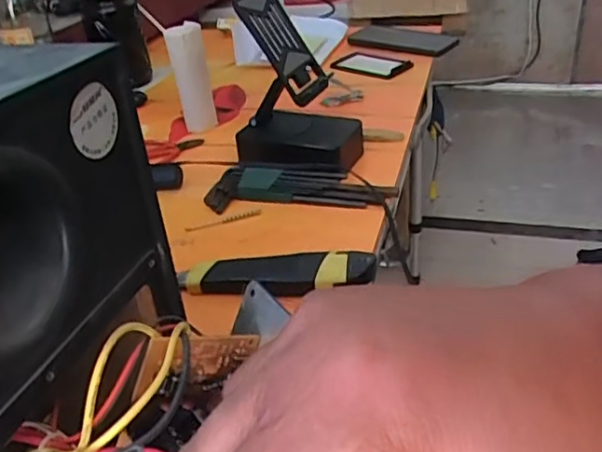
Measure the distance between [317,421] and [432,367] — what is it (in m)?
0.027

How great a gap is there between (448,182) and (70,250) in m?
1.402

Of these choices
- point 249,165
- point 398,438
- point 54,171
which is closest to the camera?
point 398,438

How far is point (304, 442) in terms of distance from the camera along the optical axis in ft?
0.395

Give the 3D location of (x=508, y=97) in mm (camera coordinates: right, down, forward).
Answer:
(668, -414, 1892)

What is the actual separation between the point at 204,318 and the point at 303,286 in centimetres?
7.9

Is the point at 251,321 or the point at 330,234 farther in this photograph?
the point at 330,234

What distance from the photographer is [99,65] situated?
0.705 ft

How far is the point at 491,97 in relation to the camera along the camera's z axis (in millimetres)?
1950

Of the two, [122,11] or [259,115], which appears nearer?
[259,115]

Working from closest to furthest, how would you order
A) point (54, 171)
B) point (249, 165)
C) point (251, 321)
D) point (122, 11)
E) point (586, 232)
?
point (54, 171), point (251, 321), point (249, 165), point (122, 11), point (586, 232)

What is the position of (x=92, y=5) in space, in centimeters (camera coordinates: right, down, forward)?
(-29.0, -30.8, 81.8)

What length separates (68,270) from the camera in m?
0.210

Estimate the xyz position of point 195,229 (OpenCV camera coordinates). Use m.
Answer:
(-0.097, 0.003, 0.542)

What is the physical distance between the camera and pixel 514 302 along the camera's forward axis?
6.49 inches

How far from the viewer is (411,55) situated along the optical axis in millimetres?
877

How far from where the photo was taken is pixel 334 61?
0.894 m

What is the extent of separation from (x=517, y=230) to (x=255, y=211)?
0.989m

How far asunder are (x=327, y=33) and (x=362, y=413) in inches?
35.47

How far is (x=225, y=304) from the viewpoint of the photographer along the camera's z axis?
44.2 cm

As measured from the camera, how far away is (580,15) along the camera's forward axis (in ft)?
5.325

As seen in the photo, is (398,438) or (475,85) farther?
(475,85)
